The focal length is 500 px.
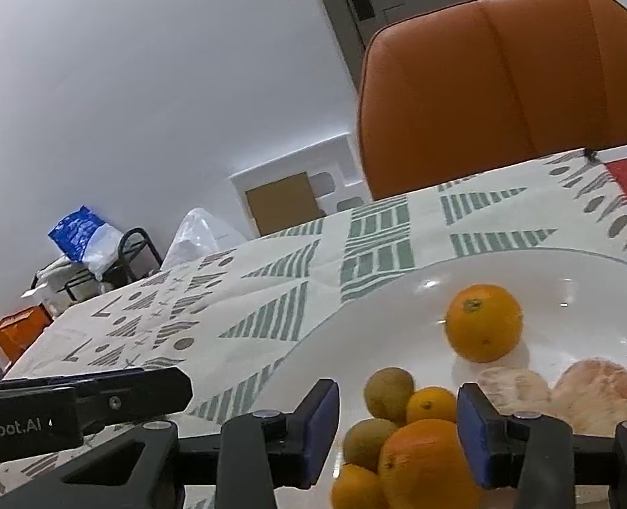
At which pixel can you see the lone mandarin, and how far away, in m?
[484,323], 0.226 m

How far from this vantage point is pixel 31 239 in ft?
7.141

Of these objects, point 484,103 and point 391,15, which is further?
point 391,15

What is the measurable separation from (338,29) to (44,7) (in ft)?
4.000

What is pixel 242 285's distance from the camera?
44.6 cm

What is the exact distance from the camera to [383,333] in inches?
10.51

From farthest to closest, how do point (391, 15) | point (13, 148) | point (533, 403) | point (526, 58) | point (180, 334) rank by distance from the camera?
1. point (13, 148)
2. point (391, 15)
3. point (526, 58)
4. point (180, 334)
5. point (533, 403)

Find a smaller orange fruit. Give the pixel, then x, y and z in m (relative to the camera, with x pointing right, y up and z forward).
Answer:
[359, 495], at (0.016, -0.095, 0.181)

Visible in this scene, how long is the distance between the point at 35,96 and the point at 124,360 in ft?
6.251

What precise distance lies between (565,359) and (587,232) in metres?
0.124

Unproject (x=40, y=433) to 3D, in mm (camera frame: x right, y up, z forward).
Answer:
(-87, -54, 133)

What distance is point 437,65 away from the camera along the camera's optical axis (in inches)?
25.76

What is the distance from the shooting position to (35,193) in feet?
6.724

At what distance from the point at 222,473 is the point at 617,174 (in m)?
0.400

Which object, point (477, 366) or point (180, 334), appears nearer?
point (477, 366)

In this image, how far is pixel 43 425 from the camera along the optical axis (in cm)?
13.4

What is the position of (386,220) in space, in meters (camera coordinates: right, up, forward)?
(0.066, 0.031, 0.450)

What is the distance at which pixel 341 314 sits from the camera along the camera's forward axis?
27.4 centimetres

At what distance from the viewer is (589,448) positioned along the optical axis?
7.6 centimetres
